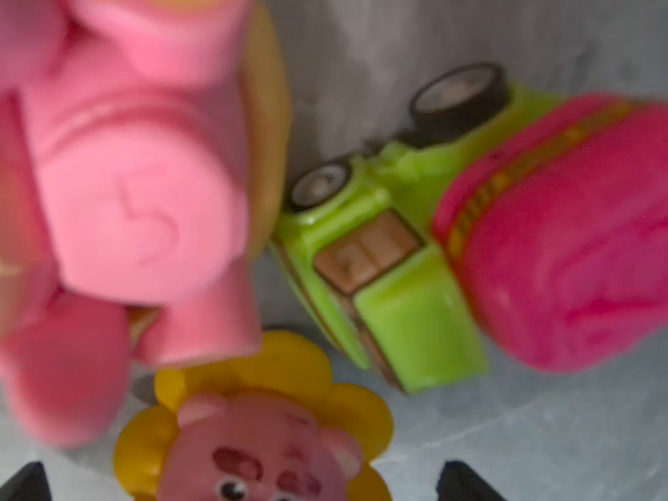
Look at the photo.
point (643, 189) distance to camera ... 49 millimetres
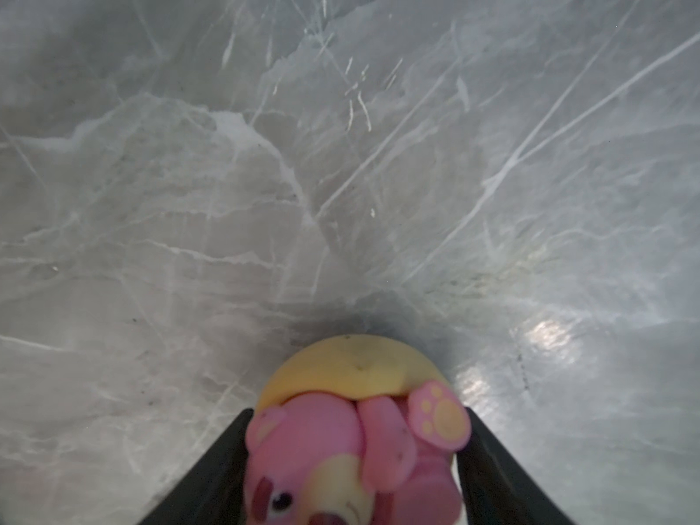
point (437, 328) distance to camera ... 107 millimetres
